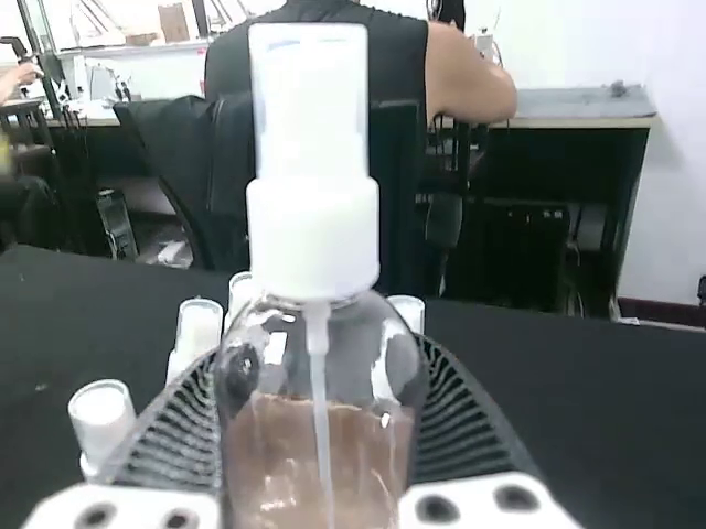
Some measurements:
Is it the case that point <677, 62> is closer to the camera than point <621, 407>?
no
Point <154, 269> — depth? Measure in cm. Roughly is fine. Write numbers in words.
fifty-seven centimetres
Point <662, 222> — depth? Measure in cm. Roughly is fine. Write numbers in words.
one hundred sixty-six centimetres
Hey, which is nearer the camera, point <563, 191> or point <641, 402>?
point <641, 402>
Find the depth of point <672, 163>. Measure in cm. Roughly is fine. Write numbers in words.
one hundred fifty-six centimetres
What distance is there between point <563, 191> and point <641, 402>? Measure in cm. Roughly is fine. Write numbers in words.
one hundred fifty-four centimetres
